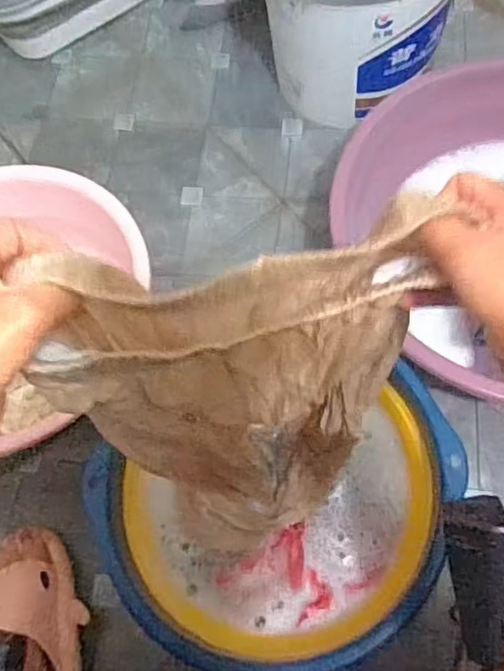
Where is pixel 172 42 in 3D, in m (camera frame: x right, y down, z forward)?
(-0.152, -0.561, 1.153)

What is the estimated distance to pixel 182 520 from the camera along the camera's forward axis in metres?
0.719

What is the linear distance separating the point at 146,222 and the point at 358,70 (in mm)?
398

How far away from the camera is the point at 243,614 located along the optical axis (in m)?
0.670

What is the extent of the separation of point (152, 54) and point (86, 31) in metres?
0.132

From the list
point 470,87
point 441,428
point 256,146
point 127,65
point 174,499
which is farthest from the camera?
point 127,65

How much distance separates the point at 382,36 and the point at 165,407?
0.657 metres

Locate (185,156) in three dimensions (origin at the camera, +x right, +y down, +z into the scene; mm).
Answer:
(-110, -298, 1017)

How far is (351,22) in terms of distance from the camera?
79.8 centimetres

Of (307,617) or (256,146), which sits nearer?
(307,617)

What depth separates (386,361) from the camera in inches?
18.39

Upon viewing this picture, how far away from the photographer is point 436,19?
0.851 m

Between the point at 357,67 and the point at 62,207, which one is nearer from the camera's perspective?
the point at 62,207

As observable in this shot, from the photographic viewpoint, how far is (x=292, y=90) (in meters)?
0.998

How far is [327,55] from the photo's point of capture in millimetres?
873

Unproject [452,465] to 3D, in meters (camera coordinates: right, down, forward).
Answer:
(0.201, 0.129, 0.620)

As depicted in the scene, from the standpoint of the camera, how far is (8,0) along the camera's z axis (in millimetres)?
1039

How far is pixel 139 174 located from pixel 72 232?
31.2cm

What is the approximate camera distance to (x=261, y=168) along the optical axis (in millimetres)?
993

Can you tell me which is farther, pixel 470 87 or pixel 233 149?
pixel 233 149

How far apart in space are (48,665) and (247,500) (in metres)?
0.267

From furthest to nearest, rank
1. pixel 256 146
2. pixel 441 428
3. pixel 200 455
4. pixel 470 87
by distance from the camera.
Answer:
pixel 256 146
pixel 470 87
pixel 441 428
pixel 200 455

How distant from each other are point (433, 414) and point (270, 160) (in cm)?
53.6
